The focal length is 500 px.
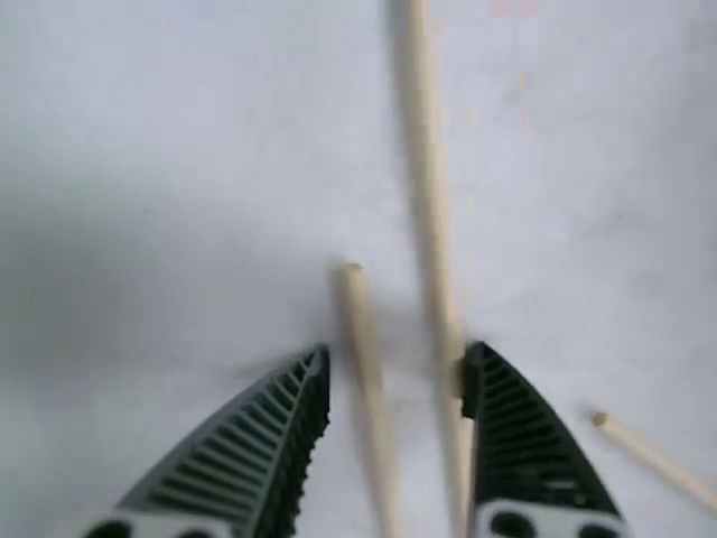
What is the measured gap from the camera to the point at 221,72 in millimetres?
82

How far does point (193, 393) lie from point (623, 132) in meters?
0.10

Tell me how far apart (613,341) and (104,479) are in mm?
126

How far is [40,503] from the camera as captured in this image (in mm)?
129

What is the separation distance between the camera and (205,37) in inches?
3.14

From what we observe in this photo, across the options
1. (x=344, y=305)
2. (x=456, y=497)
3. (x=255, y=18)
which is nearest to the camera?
(x=255, y=18)

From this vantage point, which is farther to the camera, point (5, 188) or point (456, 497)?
point (456, 497)

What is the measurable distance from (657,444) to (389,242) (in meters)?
0.09

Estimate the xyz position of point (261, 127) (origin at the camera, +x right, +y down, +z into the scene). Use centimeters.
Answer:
(-1.7, -2.4, 8.7)

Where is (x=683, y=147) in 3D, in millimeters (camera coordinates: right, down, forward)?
(59, -22, 92)

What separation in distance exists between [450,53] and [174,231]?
0.192ft

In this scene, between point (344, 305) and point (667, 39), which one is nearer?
point (667, 39)

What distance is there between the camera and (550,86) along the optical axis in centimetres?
8.7

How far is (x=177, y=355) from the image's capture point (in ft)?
0.36

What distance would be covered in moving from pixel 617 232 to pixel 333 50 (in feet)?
0.21

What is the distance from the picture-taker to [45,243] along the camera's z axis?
95 millimetres

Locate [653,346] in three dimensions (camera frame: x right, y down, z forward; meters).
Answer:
(0.067, 0.018, 0.116)

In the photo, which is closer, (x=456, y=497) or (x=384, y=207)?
(x=384, y=207)

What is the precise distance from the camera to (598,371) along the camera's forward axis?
11.9 centimetres

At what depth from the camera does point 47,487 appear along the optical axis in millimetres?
126

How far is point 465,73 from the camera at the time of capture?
0.277ft

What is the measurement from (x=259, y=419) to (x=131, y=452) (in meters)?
0.04

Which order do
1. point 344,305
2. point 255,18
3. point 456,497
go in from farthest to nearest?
point 456,497
point 344,305
point 255,18
